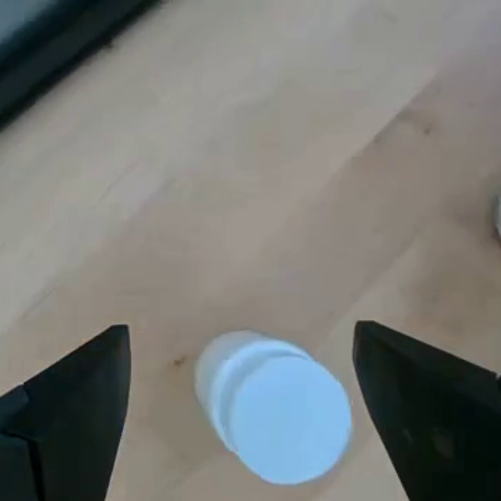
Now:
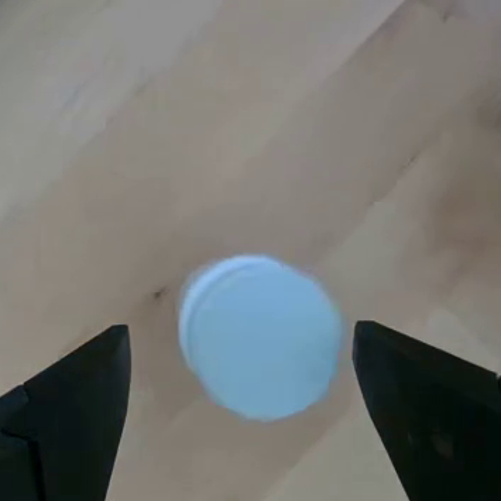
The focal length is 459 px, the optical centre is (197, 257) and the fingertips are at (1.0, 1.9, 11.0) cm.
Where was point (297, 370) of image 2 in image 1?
[314, 442]
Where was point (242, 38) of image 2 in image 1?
[257, 143]
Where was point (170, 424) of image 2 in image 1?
[186, 479]
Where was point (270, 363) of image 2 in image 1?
[293, 435]
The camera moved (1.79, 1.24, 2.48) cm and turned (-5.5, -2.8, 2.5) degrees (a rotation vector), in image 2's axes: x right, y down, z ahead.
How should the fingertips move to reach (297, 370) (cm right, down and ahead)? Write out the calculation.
Same point in image 1: (314, 442)
Lens distortion: small
With the camera's turn undone = (314, 442) rotated by (5.5, 2.8, -2.5) degrees = (341, 389)
Shift in x = 341 - 297 = 44 px
Pixels from centre = 341 - 197 = 144 px
Depth = (focal length · move right - pixels from centre · move ahead) / shift = (459 · 1.79 - 144 · 2.48) / 44 = (821.61 - 357.12) / 44 = 464.49 / 44 = 10.6 cm
Right of the camera = (x - centre x) · depth / focal length = (297 - 197) · 10.6 / 459 = 2.3 cm
Down from the camera = (y - centre y) · depth / focal length = (370 - 257) · 10.6 / 459 = 2.6 cm
From the fingertips = (right, down, depth) - fingertips = (2.3, 2.6, 10.6) - (1.0, 1.9, 11.0) = (1.3, 0.7, -0.4) cm
Between the fingers? yes
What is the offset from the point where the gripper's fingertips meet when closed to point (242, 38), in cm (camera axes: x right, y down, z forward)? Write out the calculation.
Same point in image 1: (257, 143)
Lens distortion: small
With the camera's turn undone = (257, 143) rotated by (5.5, 2.8, -2.5) degrees = (276, 91)
Shift in y = 91 - 38 = 53 px
Pixels from centre = 91 - 257 = -166 px
Depth = (focal length · move down - pixels from centre · move ahead) / shift = (459 · 1.24 - (-166) · 2.48) / 53 = (569.16 - (-411.68)) / 53 = 980.84 / 53 = 18.5 cm
Right of the camera = (x - centre x) · depth / focal length = (242 - 197) · 18.5 / 459 = 1.8 cm
Down from the camera = (y - centre y) · depth / focal length = (38 - 257) · 18.5 / 459 = -8.8 cm
From the fingertips = (right, down, depth) - fingertips = (1.8, -8.8, 18.5) - (1.0, 1.9, 11.0) = (0.8, -10.7, 7.5) cm
Between the fingers? no
